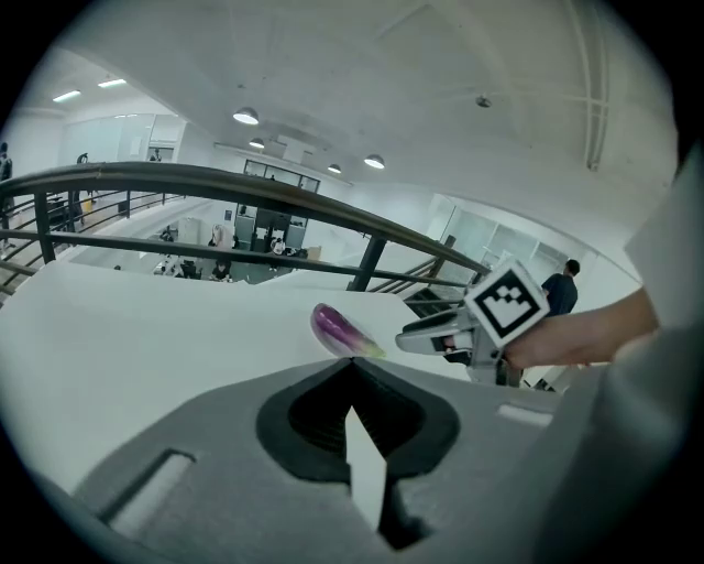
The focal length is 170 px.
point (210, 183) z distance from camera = 0.33 m
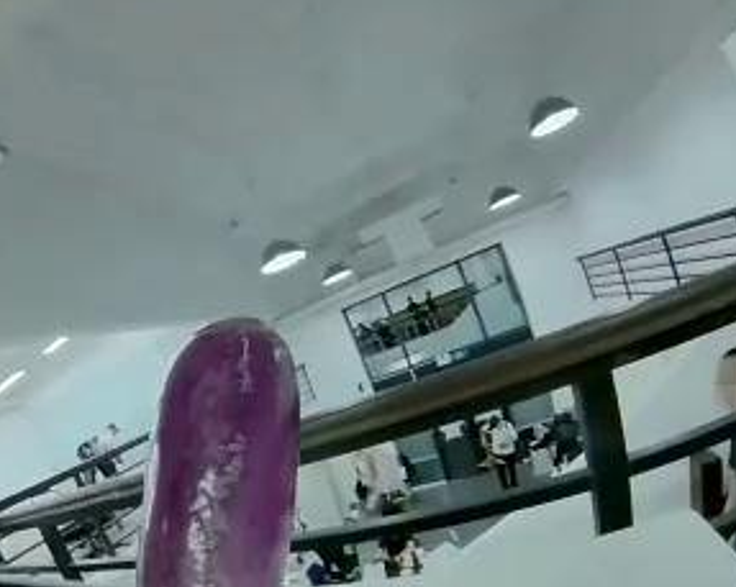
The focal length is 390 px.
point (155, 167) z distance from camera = 3.44 m
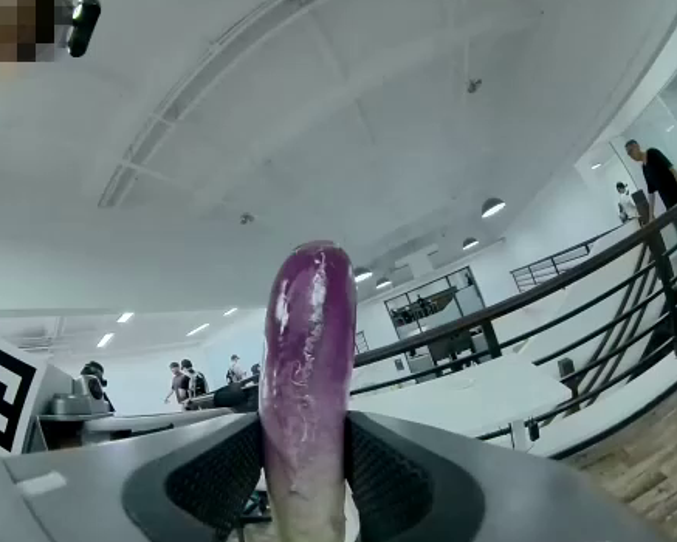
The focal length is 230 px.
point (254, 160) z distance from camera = 2.89 m
